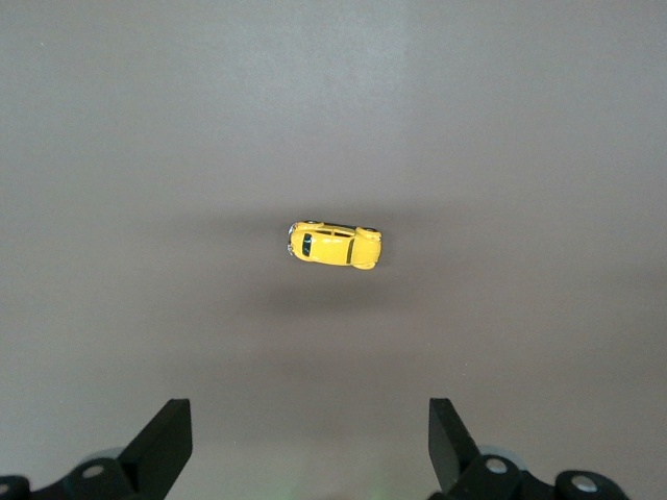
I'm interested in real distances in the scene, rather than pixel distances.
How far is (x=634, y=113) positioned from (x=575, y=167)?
83 mm

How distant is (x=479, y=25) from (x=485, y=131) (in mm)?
109

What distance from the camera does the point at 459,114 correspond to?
448 mm

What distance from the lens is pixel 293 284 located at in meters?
0.50

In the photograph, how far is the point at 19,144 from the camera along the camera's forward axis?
1.458 ft

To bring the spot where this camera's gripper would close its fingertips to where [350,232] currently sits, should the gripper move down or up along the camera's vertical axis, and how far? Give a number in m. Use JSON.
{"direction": "up", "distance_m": 0.087}

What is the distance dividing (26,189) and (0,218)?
0.165 ft

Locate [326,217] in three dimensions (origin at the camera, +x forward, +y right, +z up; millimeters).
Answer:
(480, -12, 44)

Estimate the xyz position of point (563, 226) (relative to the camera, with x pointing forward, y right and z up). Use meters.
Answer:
(0.490, 0.277, 0.034)

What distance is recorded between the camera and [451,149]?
46.0cm

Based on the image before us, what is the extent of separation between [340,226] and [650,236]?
0.39m

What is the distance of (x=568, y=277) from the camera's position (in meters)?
0.51

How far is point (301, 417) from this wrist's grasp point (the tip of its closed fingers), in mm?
434

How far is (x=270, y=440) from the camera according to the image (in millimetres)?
574

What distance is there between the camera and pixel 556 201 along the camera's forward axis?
0.48 meters

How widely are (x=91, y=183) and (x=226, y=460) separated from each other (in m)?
0.42

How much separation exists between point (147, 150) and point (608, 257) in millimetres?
570

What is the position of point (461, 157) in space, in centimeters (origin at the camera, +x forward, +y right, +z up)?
(46.2, 14.3, 11.1)

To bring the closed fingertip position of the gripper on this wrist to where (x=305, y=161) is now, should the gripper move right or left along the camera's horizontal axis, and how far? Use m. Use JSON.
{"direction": "left", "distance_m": 0.025}

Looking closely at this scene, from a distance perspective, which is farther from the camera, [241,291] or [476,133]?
[241,291]

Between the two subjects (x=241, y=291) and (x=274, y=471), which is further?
(x=274, y=471)

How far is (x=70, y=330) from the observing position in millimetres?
514

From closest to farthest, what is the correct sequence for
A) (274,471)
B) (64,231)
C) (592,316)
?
(64,231)
(592,316)
(274,471)

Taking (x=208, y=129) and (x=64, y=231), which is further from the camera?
(x=64, y=231)

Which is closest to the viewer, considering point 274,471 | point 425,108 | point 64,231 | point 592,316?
point 425,108

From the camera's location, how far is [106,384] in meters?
0.54

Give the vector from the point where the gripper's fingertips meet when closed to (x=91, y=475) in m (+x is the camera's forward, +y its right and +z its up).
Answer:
(-0.063, -0.052, 0.006)
